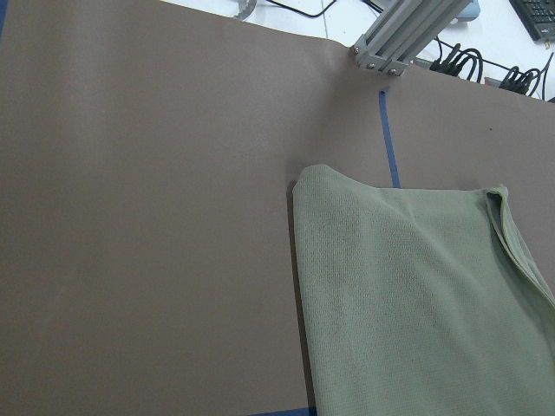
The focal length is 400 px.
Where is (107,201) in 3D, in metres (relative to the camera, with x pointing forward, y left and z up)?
(0.322, 0.136, 0.007)

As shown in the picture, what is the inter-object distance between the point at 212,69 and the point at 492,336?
40.4 cm

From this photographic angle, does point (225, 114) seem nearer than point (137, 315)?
No

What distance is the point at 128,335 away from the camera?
0.295m

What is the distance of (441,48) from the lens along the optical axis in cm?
68.9

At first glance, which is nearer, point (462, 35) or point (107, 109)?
point (107, 109)

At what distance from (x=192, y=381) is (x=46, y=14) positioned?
0.339 meters

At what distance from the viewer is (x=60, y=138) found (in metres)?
0.325

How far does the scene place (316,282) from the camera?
14.47 inches

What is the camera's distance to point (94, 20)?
14.74 inches

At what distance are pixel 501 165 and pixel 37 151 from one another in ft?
1.762

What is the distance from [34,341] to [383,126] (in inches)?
15.79

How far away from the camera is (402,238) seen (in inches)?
16.67

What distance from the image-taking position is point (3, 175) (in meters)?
0.299

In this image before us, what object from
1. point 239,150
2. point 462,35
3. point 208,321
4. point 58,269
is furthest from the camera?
point 462,35

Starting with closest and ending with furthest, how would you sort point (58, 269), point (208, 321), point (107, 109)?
point (58, 269), point (208, 321), point (107, 109)

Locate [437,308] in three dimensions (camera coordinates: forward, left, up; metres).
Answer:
(0.412, -0.163, -0.101)

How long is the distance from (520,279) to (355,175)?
23.7 centimetres

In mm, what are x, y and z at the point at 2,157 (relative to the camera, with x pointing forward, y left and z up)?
(303, 208, 40)

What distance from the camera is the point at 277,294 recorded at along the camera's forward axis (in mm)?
353

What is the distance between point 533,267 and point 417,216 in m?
0.176

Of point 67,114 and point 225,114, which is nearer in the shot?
point 67,114

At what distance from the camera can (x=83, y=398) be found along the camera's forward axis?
0.272 meters
